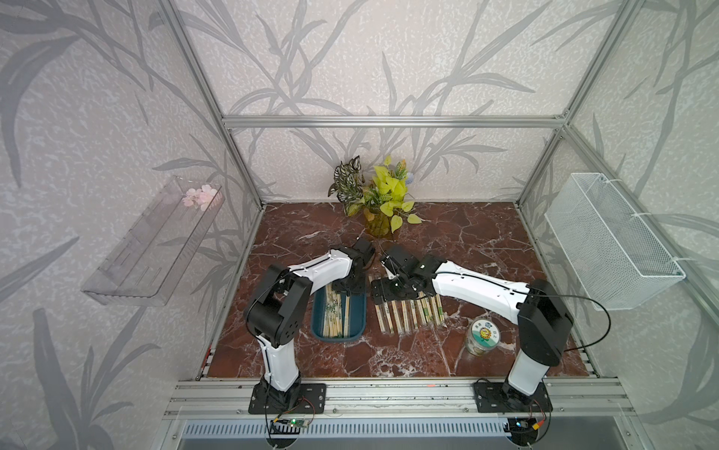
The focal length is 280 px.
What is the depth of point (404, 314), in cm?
89.9
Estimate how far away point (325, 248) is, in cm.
107.8
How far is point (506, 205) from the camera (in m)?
1.228
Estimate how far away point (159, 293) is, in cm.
55.5
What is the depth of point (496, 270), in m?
1.020
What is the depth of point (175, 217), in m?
0.760
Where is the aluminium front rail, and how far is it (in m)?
(447, 399), 0.761 m
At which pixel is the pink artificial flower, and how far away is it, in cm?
(207, 198), 77.0 cm
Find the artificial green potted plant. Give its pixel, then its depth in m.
(381, 200), 0.929 m
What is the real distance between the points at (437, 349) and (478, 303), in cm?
37.0
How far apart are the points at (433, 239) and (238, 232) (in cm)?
79.3
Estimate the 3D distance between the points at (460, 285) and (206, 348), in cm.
83.3
